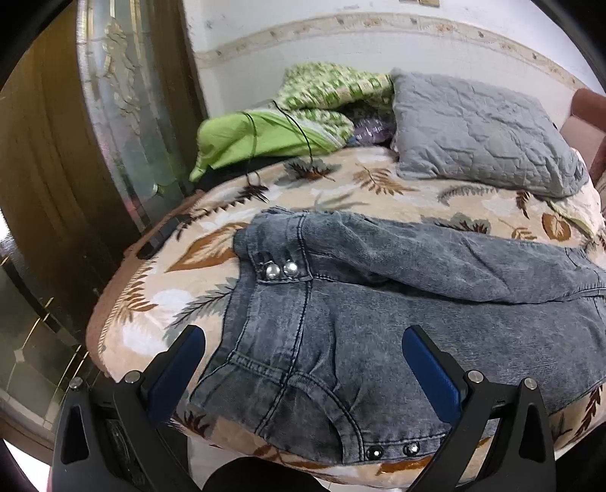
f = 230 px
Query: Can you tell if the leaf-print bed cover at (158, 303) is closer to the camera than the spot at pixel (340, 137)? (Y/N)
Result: Y
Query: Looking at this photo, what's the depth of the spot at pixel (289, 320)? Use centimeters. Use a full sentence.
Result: The spot at pixel (289, 320) lies at roughly 22.4 cm from the camera.
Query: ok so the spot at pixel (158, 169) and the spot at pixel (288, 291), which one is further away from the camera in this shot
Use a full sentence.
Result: Between the spot at pixel (158, 169) and the spot at pixel (288, 291), the greater distance from the camera belongs to the spot at pixel (158, 169).
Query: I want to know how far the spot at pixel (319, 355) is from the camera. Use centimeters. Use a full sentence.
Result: The camera is separated from the spot at pixel (319, 355) by 19.1 cm.
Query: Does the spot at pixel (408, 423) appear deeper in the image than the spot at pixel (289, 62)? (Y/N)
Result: N
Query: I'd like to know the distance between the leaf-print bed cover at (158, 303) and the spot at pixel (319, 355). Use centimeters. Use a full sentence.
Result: The real-world distance between the leaf-print bed cover at (158, 303) and the spot at pixel (319, 355) is approximately 24.0 cm.
